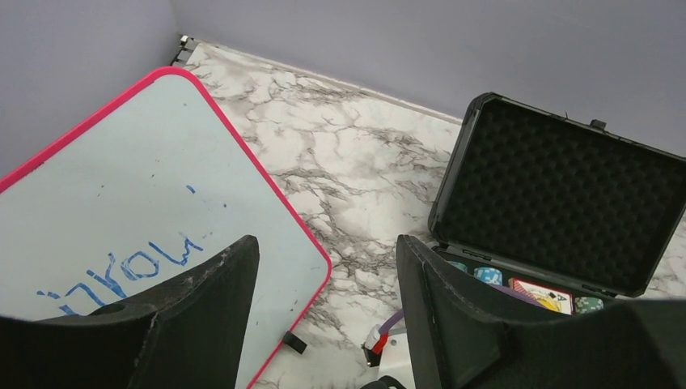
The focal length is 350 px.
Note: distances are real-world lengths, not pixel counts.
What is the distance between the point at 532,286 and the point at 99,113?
522 mm

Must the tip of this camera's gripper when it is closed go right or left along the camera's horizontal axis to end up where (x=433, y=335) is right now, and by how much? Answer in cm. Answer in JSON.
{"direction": "right", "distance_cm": 3.0}

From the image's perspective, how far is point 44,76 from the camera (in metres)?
0.399

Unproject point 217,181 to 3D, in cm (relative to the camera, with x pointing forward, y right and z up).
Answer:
(30.9, -11.4, 1.5)

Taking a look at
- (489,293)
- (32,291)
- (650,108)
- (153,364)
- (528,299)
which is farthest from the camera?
(650,108)

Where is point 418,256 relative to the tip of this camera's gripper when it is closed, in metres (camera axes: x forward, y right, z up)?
(-0.035, 0.031, 0.000)

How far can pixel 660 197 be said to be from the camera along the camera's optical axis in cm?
49.0

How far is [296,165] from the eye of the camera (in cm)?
55.6

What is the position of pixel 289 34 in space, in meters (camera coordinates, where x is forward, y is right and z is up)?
(0.599, -0.098, 0.281)

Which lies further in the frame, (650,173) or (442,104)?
(442,104)

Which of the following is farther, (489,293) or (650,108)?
(650,108)

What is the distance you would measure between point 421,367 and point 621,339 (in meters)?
0.080

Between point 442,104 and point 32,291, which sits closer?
point 32,291

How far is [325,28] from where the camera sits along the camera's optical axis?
57.6 cm

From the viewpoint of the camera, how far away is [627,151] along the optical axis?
0.481 m

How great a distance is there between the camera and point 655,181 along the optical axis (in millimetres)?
486

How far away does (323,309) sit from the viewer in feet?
1.533

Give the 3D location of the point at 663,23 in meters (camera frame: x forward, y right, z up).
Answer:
(0.459, 0.419, 0.231)

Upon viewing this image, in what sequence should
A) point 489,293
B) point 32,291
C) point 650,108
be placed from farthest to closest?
point 650,108 > point 32,291 > point 489,293

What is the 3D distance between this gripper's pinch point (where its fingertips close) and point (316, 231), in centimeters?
36.9

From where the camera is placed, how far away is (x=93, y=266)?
25.0 centimetres

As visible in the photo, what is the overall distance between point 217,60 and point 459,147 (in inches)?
17.53

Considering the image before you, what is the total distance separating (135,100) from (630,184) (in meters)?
0.606

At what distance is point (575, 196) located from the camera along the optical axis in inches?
19.56

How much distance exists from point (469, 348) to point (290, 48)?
0.641 meters

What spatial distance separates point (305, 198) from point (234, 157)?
225 mm

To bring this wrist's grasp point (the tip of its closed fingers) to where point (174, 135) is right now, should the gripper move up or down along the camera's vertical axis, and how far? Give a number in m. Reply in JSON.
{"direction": "up", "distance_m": 0.068}
